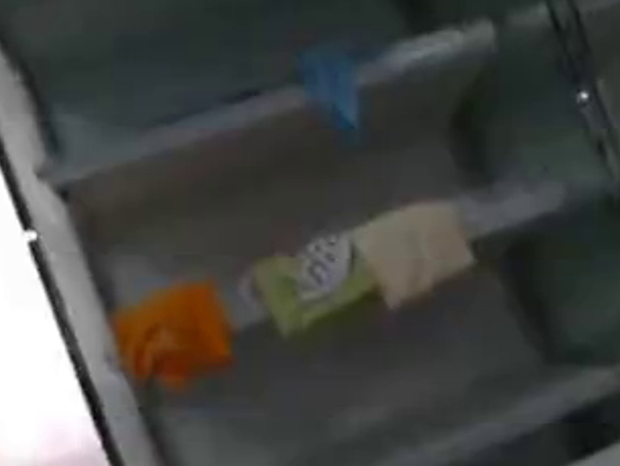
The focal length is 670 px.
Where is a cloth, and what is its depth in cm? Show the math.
Position in the image: (413, 247)
Opposite edges: (372, 271), (461, 226)
Span in pixels = √((461 - 372)² + (271 - 226)²) = 100 px
Physical span ≈ 18.7 cm
Depth = focal length × physical span / span in pixels = 670 × 18.7 / 100 = 125.3 cm
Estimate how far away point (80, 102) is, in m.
1.515
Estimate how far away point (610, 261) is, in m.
1.247
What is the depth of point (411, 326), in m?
1.573
